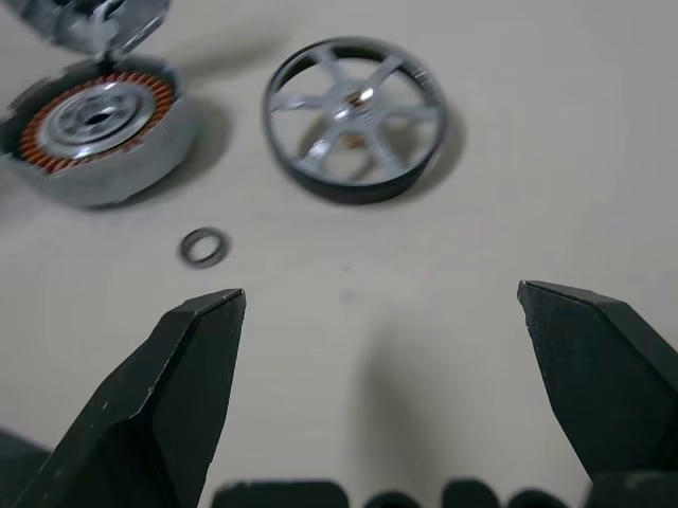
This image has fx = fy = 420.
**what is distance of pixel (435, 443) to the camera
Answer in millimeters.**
130 millimetres.

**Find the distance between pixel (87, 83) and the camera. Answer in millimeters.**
215 millimetres.

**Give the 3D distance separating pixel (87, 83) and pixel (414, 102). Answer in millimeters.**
169 millimetres.

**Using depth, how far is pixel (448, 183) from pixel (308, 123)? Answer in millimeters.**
78 millimetres.

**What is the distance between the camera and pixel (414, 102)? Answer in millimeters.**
207 millimetres.

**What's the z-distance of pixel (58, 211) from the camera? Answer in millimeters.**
199 millimetres.

